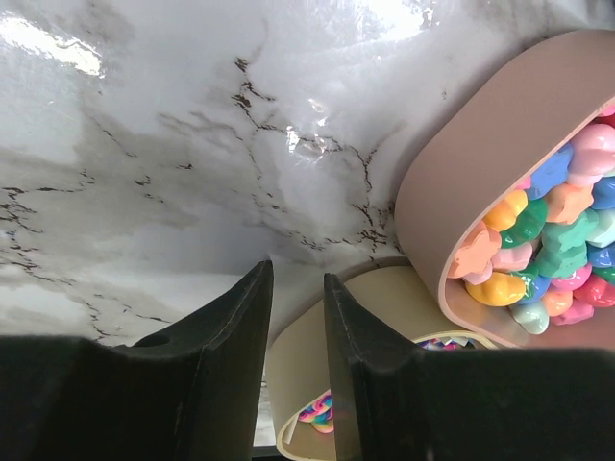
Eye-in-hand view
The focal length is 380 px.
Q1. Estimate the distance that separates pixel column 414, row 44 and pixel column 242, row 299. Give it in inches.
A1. ~3.5 in

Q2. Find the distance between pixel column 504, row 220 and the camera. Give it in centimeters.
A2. ~13.1 cm

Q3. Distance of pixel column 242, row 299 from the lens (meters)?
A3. ~0.106 m

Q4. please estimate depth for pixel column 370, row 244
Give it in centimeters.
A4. ~15.9 cm

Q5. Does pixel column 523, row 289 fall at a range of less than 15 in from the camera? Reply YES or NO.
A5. YES

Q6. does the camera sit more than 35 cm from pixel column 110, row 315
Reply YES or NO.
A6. NO

